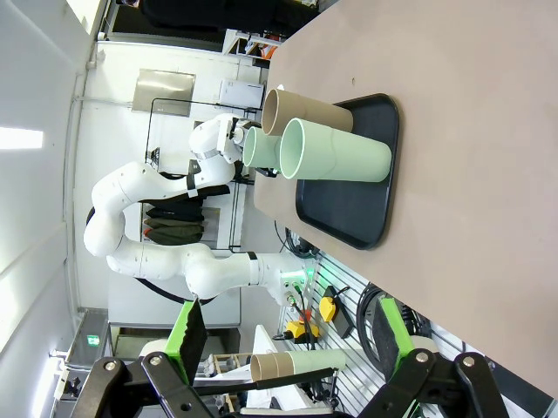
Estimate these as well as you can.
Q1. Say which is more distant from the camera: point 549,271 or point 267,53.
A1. point 267,53

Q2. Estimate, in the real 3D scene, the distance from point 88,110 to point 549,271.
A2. 456 centimetres

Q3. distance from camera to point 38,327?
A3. 242 centimetres

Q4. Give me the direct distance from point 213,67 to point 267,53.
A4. 115 centimetres

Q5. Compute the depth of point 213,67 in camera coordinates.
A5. 393 centimetres

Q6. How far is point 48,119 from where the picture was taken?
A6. 256 centimetres

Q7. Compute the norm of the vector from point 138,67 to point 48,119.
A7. 153 centimetres

